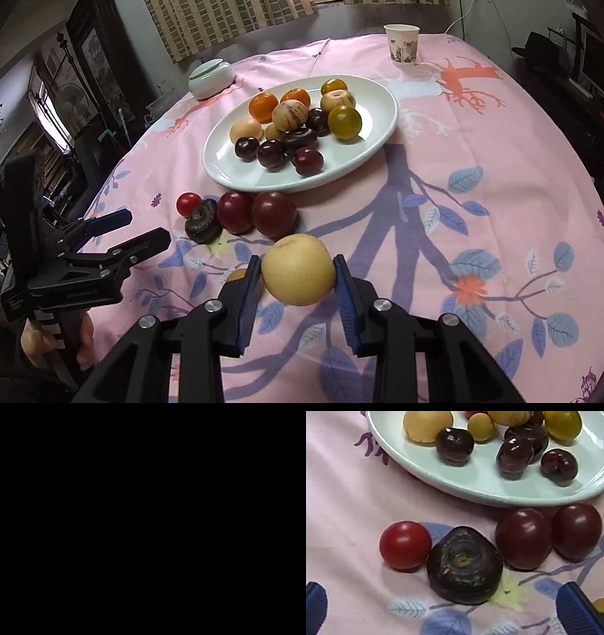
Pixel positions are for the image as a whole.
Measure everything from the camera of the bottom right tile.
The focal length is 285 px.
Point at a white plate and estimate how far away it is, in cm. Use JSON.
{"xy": [602, 487], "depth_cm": 19.7}
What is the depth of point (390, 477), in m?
0.234
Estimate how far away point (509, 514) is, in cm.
17.6
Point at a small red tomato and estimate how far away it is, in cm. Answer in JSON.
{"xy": [405, 545], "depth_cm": 16.6}
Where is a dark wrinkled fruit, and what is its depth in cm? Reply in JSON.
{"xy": [464, 565], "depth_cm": 16.4}
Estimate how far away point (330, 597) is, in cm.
16.3
